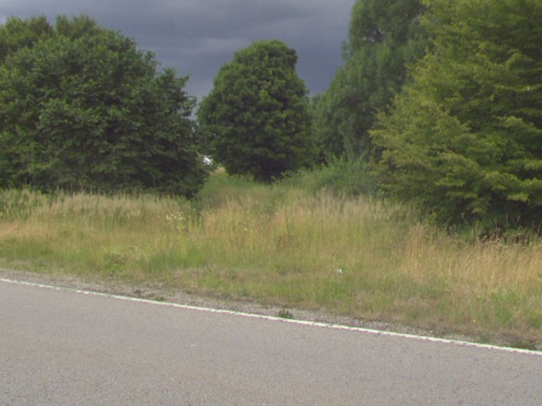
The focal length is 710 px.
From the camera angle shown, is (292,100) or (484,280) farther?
(292,100)

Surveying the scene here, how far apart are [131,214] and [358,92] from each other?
31.8 feet

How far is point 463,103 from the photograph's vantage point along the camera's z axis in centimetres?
1307

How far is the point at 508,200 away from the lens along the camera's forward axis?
45.2 ft

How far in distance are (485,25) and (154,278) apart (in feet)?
23.8

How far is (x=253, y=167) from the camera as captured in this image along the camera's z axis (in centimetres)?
5316

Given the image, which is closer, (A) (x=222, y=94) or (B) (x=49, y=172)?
(B) (x=49, y=172)

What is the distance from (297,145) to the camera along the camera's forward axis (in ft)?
161

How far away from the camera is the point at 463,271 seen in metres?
8.85

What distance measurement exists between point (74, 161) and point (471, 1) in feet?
49.5

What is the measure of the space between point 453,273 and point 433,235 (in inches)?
154

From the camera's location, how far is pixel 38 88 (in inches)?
986

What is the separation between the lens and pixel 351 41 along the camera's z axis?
85.4 feet

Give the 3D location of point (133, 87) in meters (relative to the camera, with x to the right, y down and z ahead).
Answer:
(-4.84, -3.96, 25.06)

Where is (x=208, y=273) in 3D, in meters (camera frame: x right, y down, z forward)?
(-0.90, 0.99, 10.45)

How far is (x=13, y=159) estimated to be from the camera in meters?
23.6

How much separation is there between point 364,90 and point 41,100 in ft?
36.9

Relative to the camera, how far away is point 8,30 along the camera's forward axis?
3471 cm

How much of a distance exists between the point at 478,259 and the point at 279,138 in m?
38.0

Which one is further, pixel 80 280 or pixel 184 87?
pixel 184 87

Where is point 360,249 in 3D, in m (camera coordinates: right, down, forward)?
(1.63, 0.82, 13.01)

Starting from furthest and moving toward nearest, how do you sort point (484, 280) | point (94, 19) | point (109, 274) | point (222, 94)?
point (222, 94), point (94, 19), point (109, 274), point (484, 280)

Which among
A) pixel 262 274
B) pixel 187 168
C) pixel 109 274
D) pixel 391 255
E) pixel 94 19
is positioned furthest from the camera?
pixel 94 19
